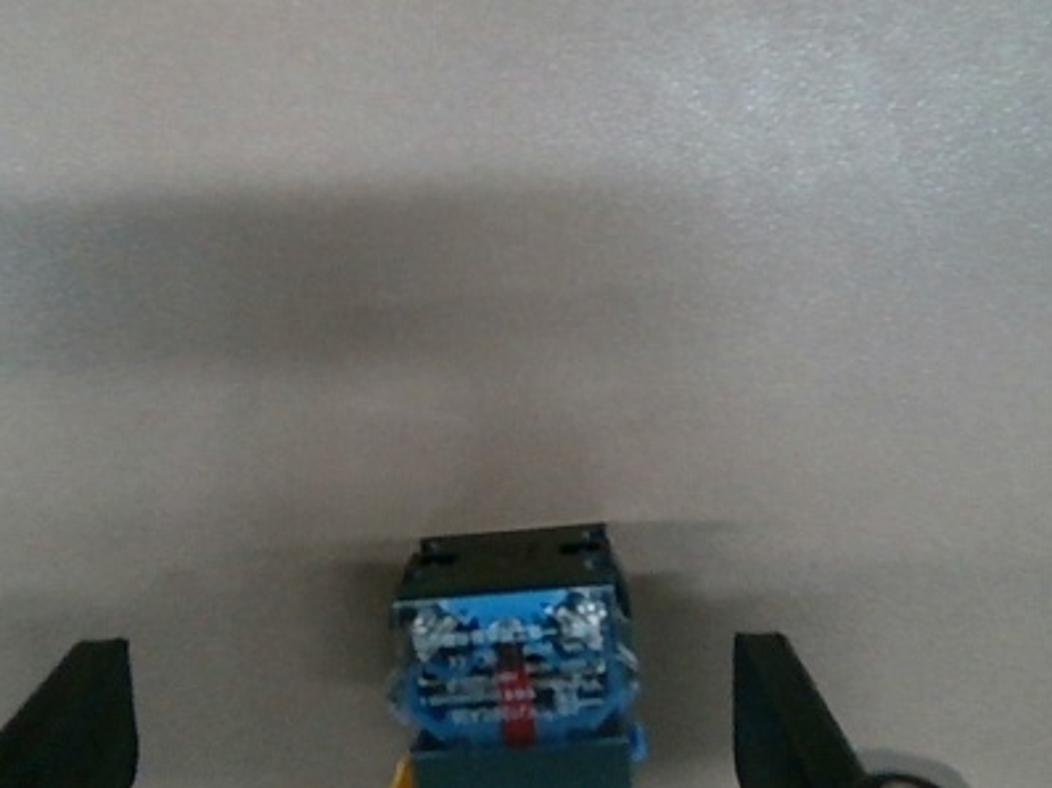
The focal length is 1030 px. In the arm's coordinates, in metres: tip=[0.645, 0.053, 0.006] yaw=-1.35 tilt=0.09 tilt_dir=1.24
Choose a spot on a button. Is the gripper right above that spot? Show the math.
Button: pixel (516, 688)
Where the gripper would land: (432, 654)
Gap right in the picture ≈ 0.014 m
Gap up in the picture ≈ 0.001 m
Picture right, in the arm's axes = (cos(yaw), sin(yaw)) = (cos(-1.35), sin(-1.35)) = (0.219, -0.976)
Picture up, in the arm's axes = (-sin(yaw), cos(yaw)) = (0.976, 0.219)
Move = gap right × picture right + gap up × picture up = 0.014 × (0.219, -0.976) + 0.001 × (0.976, 0.219) = (0.004, -0.013) m
Goal = tip + move = (0.645, 0.053) + (0.004, -0.013) = (0.649, 0.040) m
Length of the move = √(0.004² + (-0.013)²) = 0.014 m
Lined up (within 0.02 m)? 0.014 < 0.02, so yes
